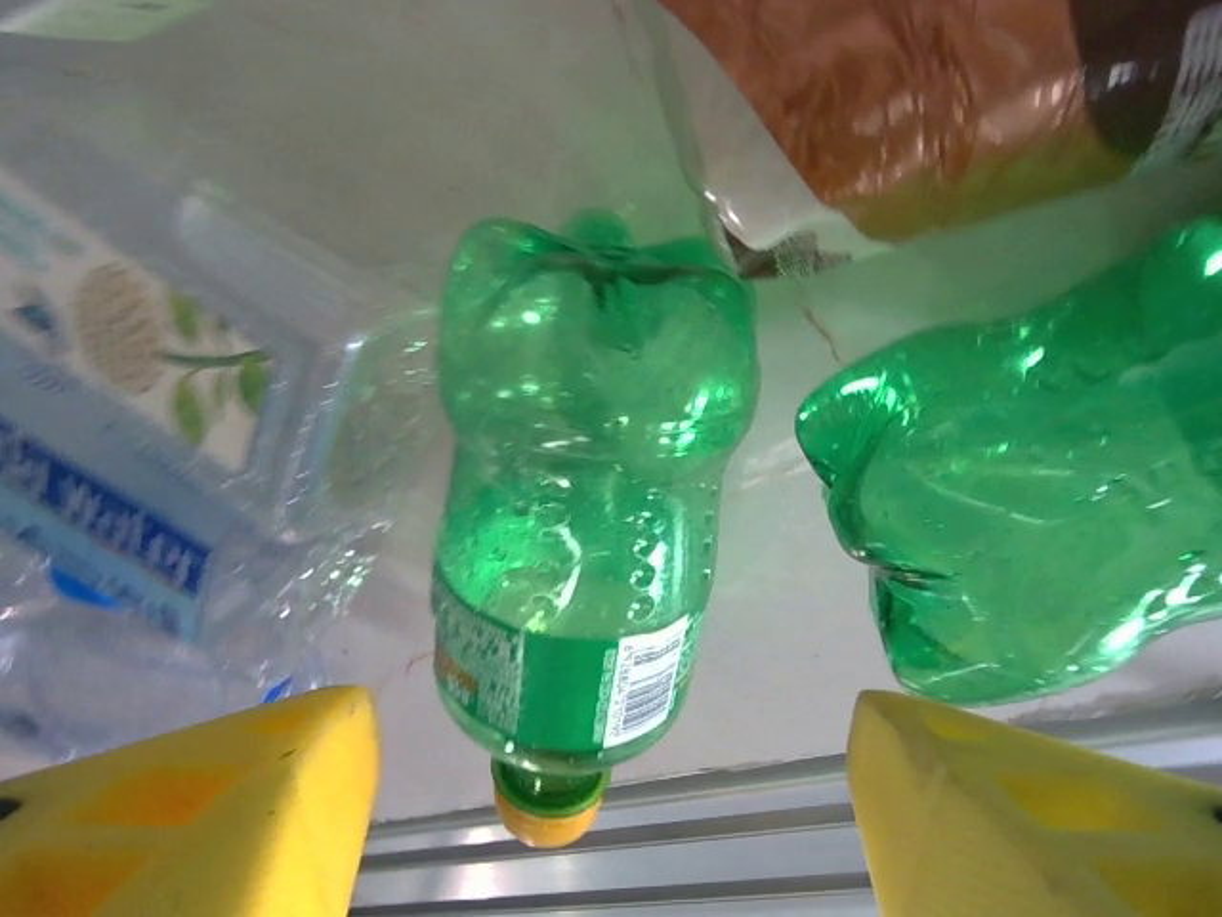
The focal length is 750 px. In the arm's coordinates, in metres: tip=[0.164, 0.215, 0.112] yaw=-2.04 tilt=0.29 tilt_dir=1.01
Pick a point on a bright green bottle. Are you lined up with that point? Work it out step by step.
Bright green bottle: at (585, 514)
Going straight down, the gripper lands at: (696, 526)
Error right in the image: about -0.019 m
Error up in the image: about 0.004 m
Image right, in the arm's axes = (cos(yaw), sin(yaw)) = (cos(-2.04), sin(-2.04)) = (-0.452, -0.892)
Image up, in the arm's axes = (-sin(yaw), cos(yaw)) = (0.892, -0.452)
Move = error right * image right + error up * image up = -0.019 * (-0.452, -0.892) + 0.004 * (0.892, -0.452) = (0.012, 0.015) m
Target = tip + move = (0.164, 0.215) + (0.012, 0.015) = (0.176, 0.230) m
Distance to move = sqrt(0.012^2 + 0.015^2) = 0.019 m
Lined up (within 0.02 m)? 0.019 < 0.02, so yes
